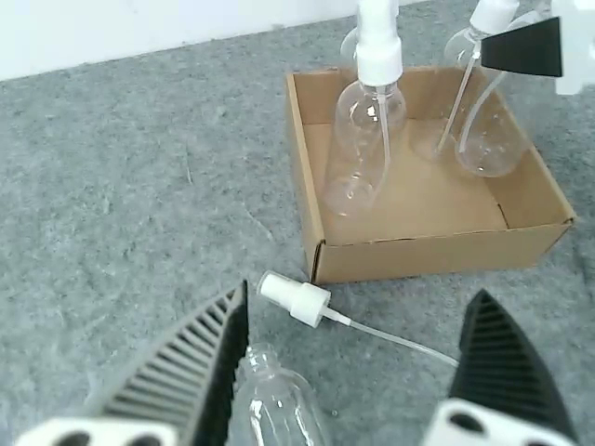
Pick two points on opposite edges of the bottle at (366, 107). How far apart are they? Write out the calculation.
Actual size ≈ 4.0 cm
Opposite edges: (336, 103), (405, 114)
Apparent size = √((405 - 336)² + (114 - 103)²) = 70 px
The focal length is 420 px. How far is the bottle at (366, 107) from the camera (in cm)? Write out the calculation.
Distance = focal length · actual size / apparent size = 420 · 4.0 / 70 = 24.0 cm
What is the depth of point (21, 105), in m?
0.37
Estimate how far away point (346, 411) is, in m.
0.23
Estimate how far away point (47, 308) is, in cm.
25.7
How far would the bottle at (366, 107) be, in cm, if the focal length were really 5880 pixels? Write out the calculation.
Distance = focal length · actual size / apparent size = 5880 · 4.0 / 70 = 336.0 cm
